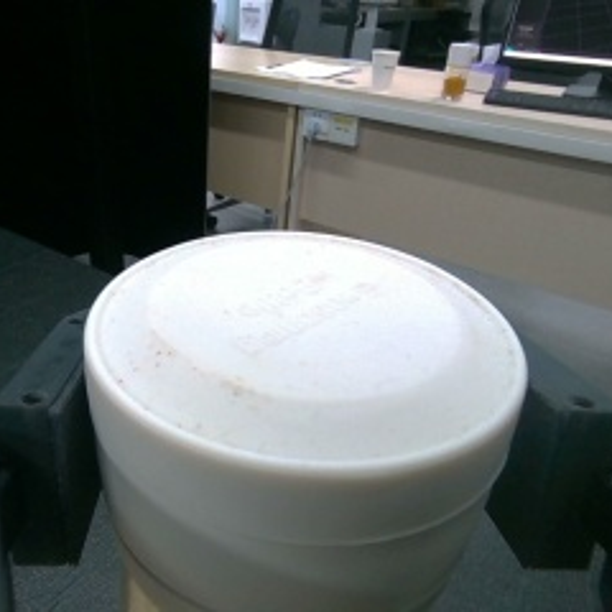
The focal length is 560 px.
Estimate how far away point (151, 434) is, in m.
0.062
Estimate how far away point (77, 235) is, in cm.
162.7
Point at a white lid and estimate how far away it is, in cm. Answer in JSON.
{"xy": [307, 337], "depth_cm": 7.5}
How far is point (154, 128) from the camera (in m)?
1.593
